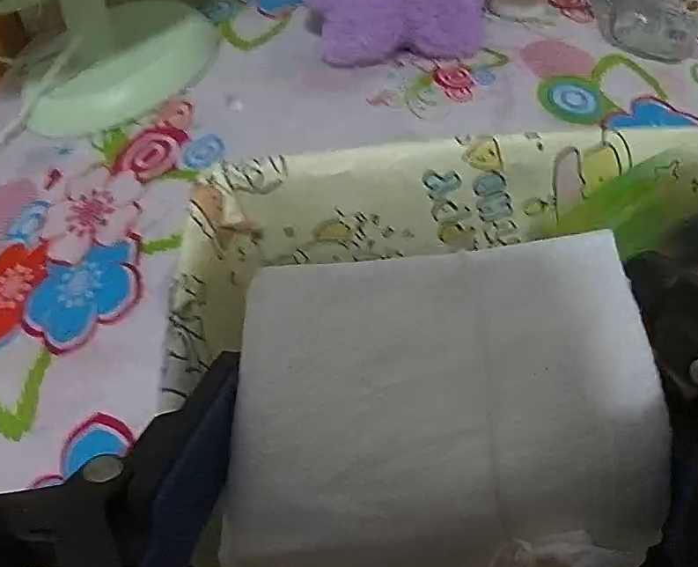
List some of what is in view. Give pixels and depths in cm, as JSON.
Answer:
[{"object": "open fabric bin", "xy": [342, 207], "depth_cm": 16.8}, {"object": "white tissue pack", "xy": [448, 409], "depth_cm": 8.8}]

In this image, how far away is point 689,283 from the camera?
8.6cm

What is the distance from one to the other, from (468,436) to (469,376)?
0.43 inches

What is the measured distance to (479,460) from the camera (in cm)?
8.2

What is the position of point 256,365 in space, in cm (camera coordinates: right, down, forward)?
(-1.8, 1.6, 10.3)

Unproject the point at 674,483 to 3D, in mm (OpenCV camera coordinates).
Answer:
(50, 34, 72)

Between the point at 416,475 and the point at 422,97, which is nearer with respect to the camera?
the point at 416,475

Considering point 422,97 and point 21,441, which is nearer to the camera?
point 21,441

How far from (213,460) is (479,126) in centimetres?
27.3

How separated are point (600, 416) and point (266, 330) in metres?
0.06

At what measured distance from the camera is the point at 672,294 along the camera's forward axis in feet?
0.29

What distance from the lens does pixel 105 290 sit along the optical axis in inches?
10.18

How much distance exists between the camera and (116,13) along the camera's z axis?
1.289ft

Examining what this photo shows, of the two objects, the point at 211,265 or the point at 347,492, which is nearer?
the point at 347,492

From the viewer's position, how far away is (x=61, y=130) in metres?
0.33

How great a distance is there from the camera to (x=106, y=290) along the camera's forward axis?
0.848 ft

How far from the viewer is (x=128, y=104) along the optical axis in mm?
337

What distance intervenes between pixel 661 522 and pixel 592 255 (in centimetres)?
5.2
